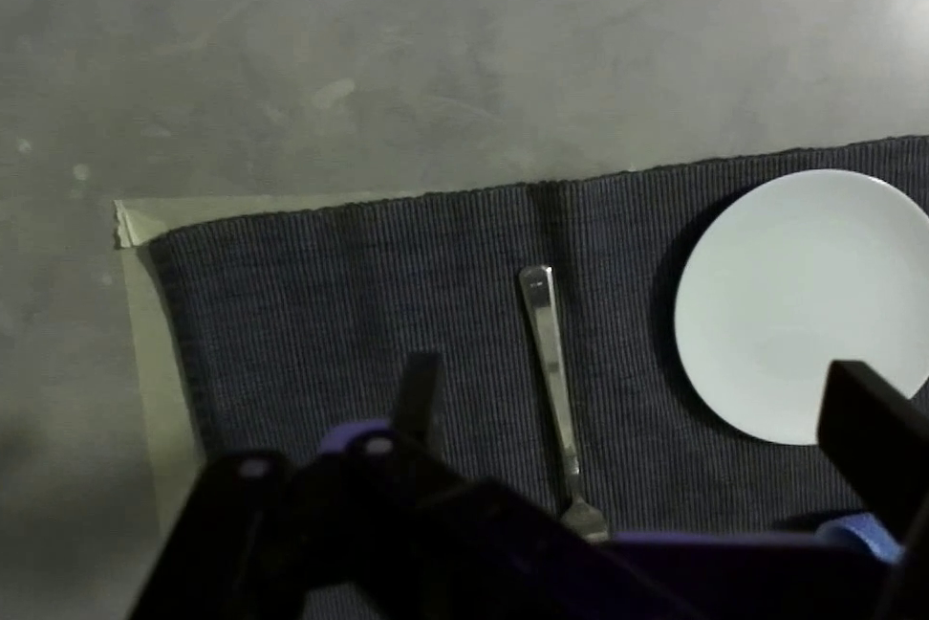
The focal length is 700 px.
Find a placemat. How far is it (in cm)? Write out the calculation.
Pixel: (310, 293)
Edge pixels: (571, 181), (613, 527)
Size in the image = sqrt((613 - 571)**2 + (527 - 181)**2) = 349 px
Physical size ~ 18.3 cm
Distance from the camera = focal length * physical size / size in the image = 700 * 18.3 / 349 = 36.7 cm
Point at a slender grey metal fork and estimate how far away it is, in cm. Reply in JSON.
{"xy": [543, 321], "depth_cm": 35.4}
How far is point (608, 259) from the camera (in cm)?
35.0
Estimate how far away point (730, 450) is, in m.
0.369
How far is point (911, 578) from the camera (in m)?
0.079
